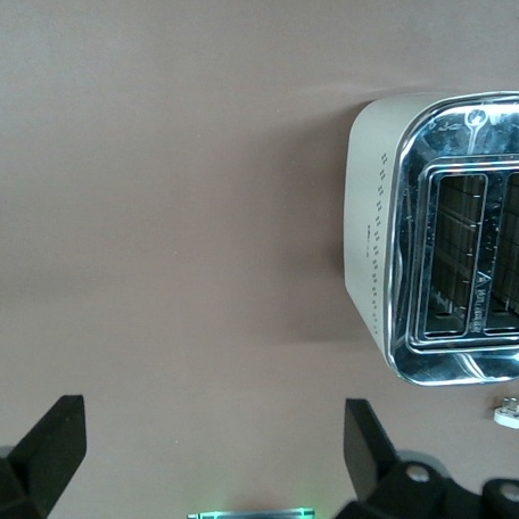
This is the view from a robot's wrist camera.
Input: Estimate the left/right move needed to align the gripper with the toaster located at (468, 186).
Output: 18.8 centimetres right, roughly.
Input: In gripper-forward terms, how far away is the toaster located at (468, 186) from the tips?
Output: About 19.4 centimetres along the axis.
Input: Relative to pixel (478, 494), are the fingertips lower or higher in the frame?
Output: The fingertips are higher in the frame.
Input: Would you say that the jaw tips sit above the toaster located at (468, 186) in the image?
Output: No.
